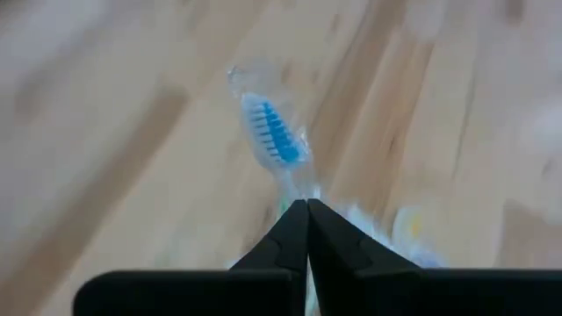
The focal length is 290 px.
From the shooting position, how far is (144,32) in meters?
0.262

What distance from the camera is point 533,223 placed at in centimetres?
21.3

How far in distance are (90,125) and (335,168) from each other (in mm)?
192

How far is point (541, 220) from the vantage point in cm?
21.5

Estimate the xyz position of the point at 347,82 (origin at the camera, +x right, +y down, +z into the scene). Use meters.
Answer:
(0.058, -0.070, 0.256)

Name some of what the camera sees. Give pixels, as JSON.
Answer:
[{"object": "wrapped toothbrush", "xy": [277, 140]}]

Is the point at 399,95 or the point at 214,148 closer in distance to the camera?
the point at 214,148

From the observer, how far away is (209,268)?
0.599ft

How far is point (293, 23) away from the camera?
28.3cm

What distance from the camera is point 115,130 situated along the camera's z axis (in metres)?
0.218

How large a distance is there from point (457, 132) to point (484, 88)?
0.213 feet

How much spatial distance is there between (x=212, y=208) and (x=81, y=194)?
9.1cm

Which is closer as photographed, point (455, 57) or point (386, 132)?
point (386, 132)

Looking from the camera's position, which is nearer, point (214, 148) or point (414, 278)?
point (414, 278)

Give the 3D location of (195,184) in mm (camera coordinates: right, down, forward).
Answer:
(-63, 17, 205)

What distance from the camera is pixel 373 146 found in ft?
0.757

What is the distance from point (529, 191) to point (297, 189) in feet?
0.616

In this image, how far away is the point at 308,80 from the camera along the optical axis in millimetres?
254
